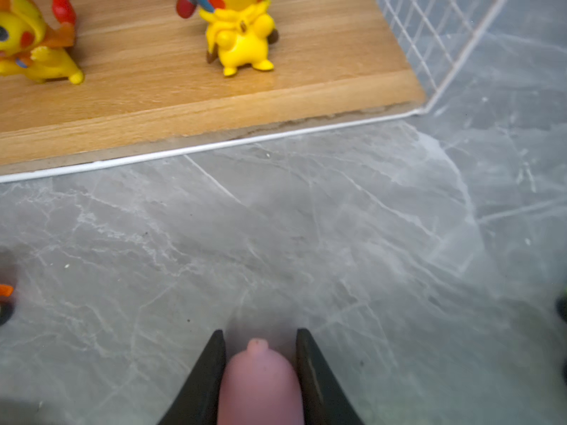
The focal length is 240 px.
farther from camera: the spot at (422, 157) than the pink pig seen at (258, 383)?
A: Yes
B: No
A

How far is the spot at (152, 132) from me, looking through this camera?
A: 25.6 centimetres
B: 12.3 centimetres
B

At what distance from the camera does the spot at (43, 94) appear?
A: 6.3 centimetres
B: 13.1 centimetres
B

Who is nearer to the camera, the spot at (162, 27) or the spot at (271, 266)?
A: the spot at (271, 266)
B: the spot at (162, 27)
A

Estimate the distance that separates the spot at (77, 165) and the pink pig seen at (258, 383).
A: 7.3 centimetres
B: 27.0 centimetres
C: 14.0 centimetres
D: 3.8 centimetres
C

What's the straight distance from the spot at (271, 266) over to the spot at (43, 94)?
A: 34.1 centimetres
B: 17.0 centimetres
B

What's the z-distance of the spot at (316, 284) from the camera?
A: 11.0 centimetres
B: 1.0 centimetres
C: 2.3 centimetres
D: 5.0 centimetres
A

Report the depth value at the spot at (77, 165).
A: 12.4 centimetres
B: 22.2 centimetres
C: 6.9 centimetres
A

